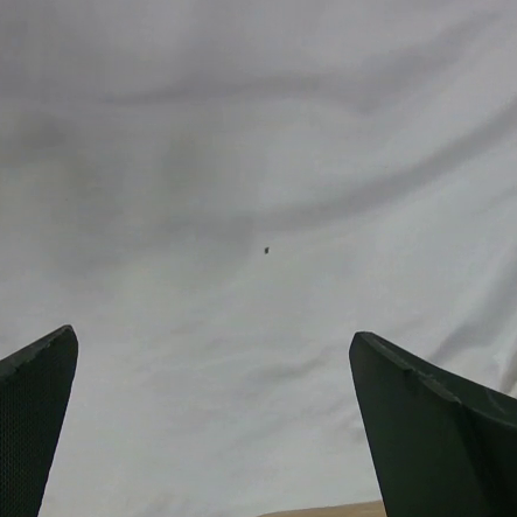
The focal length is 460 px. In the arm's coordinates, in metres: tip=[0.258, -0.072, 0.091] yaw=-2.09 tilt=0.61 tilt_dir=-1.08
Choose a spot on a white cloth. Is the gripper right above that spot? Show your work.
White cloth: at (224, 187)
Where the gripper would land: (159, 263)
Offset right in the picture ≈ 0.033 m
Offset up in the picture ≈ 0.035 m
Picture right, in the arm's axes = (cos(yaw), sin(yaw)) = (cos(-2.09), sin(-2.09)) = (-0.496, -0.868)
Picture up, in the arm's axes = (-sin(yaw), cos(yaw)) = (0.868, -0.496)
Move = offset right * picture right + offset up * picture up = 0.033 * (-0.496, -0.868) + 0.035 * (0.868, -0.496) = (0.014, -0.046) m
New position = tip + move = (0.258, -0.072) + (0.014, -0.046) = (0.272, -0.118) m
Length of the move = sqrt(0.014^2 + (-0.046)^2) = 0.048 m
Lined up (within 0.02 m)? 0.048 >= 0.02, so no
